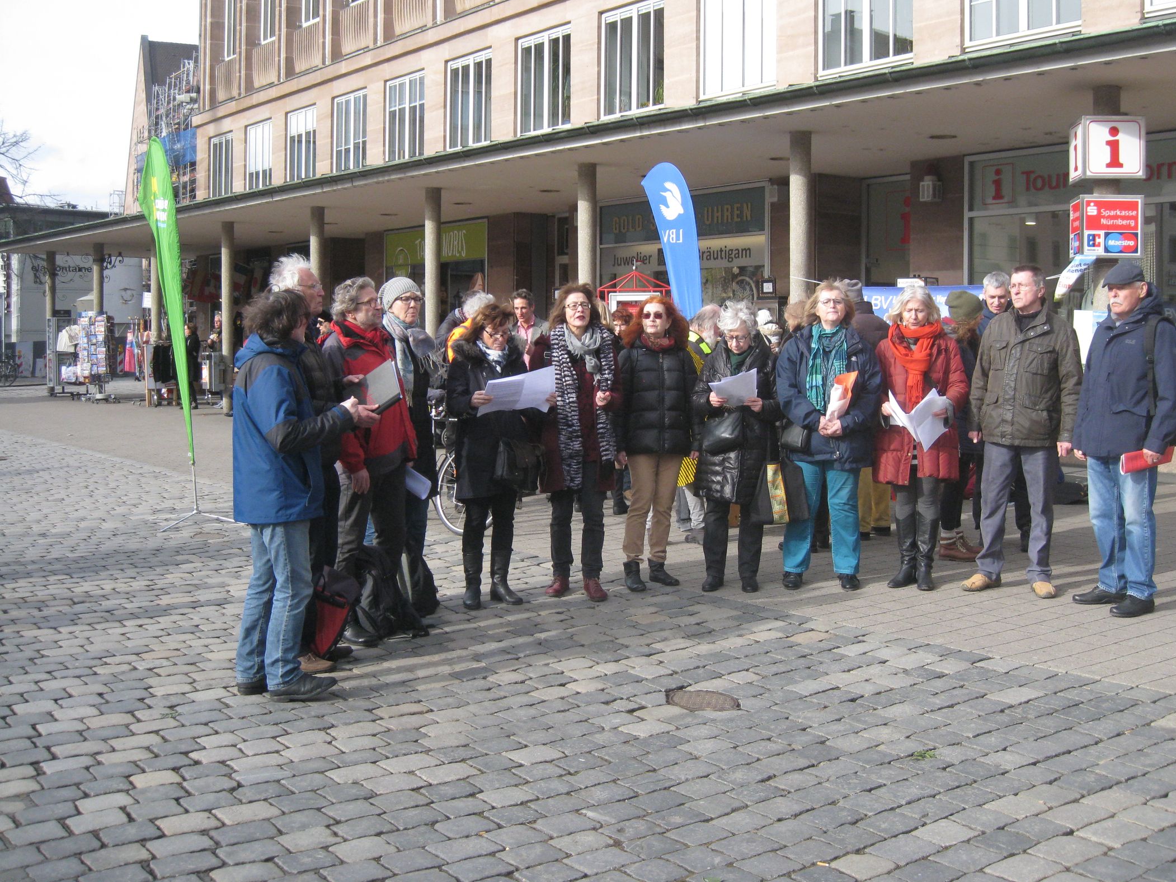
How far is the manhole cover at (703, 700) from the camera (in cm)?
553.9
